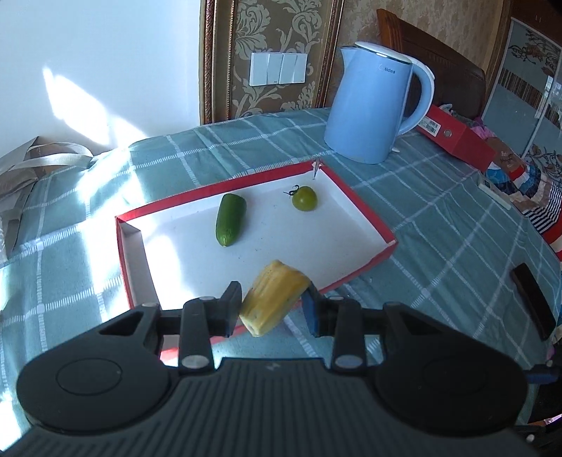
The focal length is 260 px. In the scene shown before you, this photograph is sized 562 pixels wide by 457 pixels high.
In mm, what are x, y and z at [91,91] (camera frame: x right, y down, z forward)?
(-419, -306, 443)

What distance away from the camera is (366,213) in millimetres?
349

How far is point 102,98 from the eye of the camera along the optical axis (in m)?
0.473

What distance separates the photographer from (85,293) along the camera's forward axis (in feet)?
0.792

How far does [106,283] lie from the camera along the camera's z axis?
10.06 inches

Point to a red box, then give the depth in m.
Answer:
[460, 135], 0.528 m

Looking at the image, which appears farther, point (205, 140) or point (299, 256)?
point (205, 140)

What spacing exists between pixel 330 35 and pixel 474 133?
0.485m

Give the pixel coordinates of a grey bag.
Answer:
[32, 165]

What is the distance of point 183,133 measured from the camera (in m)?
0.497

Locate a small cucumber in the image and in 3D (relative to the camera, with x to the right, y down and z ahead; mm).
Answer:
[230, 219], at (-49, -5, 307)

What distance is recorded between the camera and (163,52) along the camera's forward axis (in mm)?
479

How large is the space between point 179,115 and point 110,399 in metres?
0.700

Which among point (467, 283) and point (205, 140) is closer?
point (467, 283)

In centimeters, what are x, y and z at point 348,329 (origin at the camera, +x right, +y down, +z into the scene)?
(2.4, 3.4, 7.6)

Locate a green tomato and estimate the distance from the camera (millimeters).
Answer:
[305,199], 354 millimeters

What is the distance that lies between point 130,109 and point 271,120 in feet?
1.158

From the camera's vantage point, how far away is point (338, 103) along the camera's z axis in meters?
0.466

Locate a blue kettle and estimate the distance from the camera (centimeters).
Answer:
(378, 105), 42.4 centimeters

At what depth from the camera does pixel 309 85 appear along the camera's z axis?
688mm

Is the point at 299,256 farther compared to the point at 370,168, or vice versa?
the point at 370,168

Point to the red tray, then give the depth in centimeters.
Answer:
(365, 265), 28.2 centimeters

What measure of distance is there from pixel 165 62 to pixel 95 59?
175 millimetres
